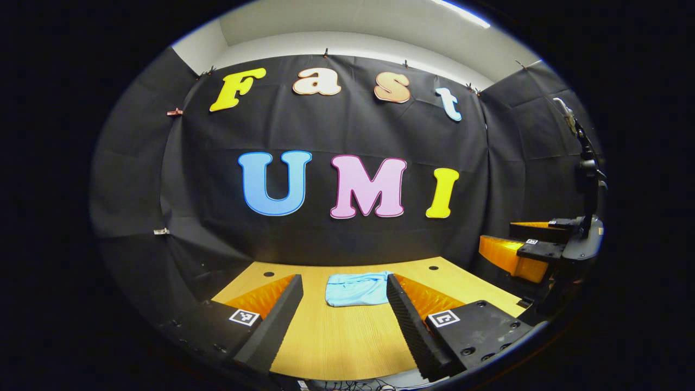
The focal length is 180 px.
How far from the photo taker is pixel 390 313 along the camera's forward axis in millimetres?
466

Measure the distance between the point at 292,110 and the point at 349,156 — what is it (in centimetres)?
37.0

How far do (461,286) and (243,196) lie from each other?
42.21 inches

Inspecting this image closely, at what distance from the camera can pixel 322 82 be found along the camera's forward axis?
68.4cm

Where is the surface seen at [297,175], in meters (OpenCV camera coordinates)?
(-0.227, -0.114, 0.715)

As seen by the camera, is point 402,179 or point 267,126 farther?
point 402,179

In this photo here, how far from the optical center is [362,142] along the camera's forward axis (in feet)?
2.477

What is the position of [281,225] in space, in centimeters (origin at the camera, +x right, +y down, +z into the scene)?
(-31.5, 13.5, 74.6)

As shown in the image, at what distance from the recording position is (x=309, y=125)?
703 mm

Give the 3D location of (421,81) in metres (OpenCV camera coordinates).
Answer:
(0.417, -0.789, 0.743)

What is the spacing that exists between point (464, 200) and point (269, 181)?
3.369 ft

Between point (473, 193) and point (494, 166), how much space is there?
0.252 meters

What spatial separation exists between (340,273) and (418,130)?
2.938 ft

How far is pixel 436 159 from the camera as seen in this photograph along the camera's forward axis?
80.7 cm

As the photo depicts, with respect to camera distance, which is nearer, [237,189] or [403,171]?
[237,189]

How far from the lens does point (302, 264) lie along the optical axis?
0.832 metres

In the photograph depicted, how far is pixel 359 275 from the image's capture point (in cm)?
77.2

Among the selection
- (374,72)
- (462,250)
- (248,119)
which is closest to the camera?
(248,119)

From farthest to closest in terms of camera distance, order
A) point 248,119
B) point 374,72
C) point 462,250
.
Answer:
point 462,250 > point 374,72 > point 248,119

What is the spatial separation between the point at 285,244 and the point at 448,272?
83.7cm

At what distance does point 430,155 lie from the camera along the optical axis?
0.801 metres

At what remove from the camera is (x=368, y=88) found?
2.393ft

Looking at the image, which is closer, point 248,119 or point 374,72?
point 248,119
